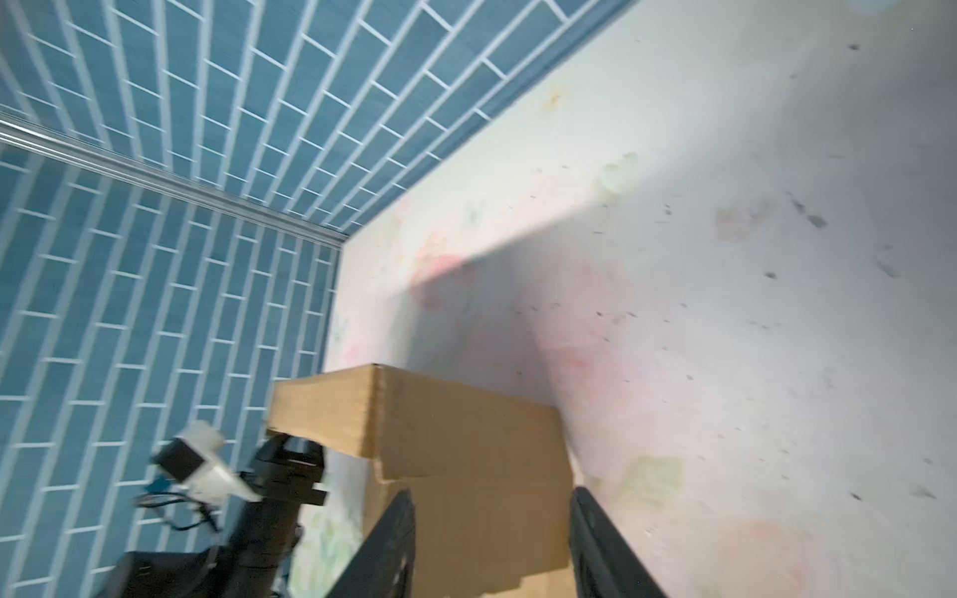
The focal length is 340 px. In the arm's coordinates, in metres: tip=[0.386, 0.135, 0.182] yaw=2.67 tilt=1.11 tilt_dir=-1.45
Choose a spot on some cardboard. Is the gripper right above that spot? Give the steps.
Cardboard: at (466, 440)
Going straight down, the gripper lands at: (696, 476)
Offset right in the picture ≈ -0.090 m
Offset up in the picture ≈ 0.020 m
Picture right, in the arm's axes = (cos(yaw), sin(yaw)) = (cos(2.67), sin(2.67)) = (-0.891, 0.454)
Picture up, in the arm's axes = (-sin(yaw), cos(yaw)) = (-0.454, -0.891)
Move = offset right × picture right + offset up × picture up = -0.090 × (-0.891, 0.454) + 0.020 × (-0.454, -0.891) = (0.071, -0.059) m
Target = tip + move = (0.386, 0.135) + (0.071, -0.059) = (0.457, 0.076) m
Distance to move = √(0.071² + (-0.059)²) = 0.092 m
Lined up (within 0.02 m)? 0.092 ≥ 0.02, so no
